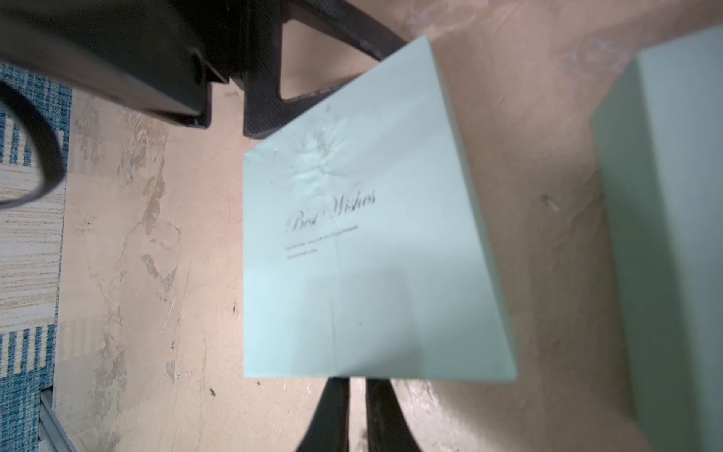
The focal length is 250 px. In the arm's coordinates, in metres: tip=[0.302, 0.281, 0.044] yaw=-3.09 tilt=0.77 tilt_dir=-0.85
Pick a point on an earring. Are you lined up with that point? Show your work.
Earring: pixel (549, 203)
Going straight down, the gripper lands at: (390, 345)
Error right in the image ≈ 0.064 m
Error up in the image ≈ 0.058 m
Image right, in the arm's axes = (cos(yaw), sin(yaw)) = (cos(-3.09), sin(-3.09)) = (-0.999, -0.052)
Image up, in the arm's axes = (-sin(yaw), cos(yaw)) = (0.052, -0.999)
Move = error right × image right + error up × image up = 0.064 × (-0.999, -0.052) + 0.058 × (0.052, -0.999) = (-0.061, -0.061) m
Target = tip + move = (0.302, 0.281) + (-0.061, -0.061) = (0.241, 0.220) m
Distance to move = √((-0.061)² + (-0.061)²) = 0.086 m
Lined up (within 0.02 m)? 0.086 ≥ 0.02, so no
